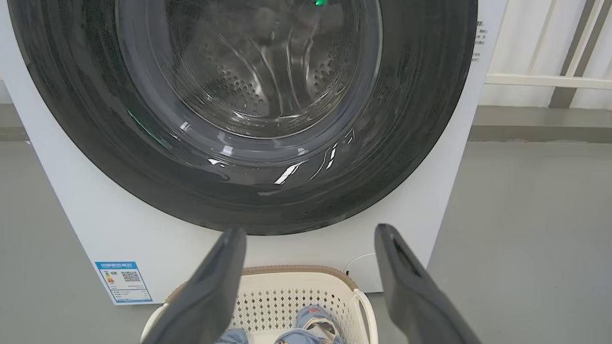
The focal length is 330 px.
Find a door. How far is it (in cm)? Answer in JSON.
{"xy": [426, 80], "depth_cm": 36.3}
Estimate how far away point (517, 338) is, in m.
0.563
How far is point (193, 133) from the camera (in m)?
0.428
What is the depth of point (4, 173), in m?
0.965
